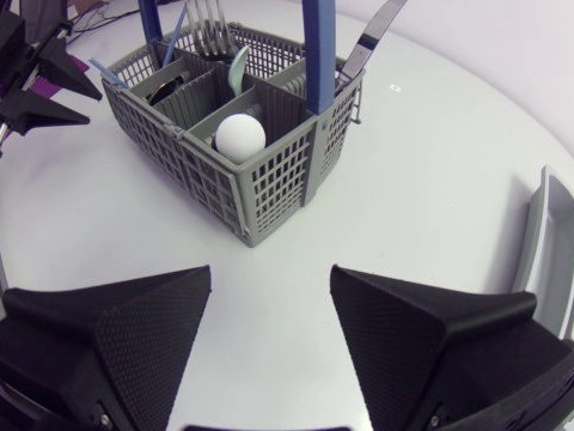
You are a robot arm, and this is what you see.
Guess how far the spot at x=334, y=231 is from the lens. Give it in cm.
That's 25.7 centimetres.

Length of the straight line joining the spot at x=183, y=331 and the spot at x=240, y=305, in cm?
My estimate is 14.1 centimetres.

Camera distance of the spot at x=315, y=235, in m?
0.254 metres or so.

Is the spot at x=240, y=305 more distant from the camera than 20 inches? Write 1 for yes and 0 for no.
0

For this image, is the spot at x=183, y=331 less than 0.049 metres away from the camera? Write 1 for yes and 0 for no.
0

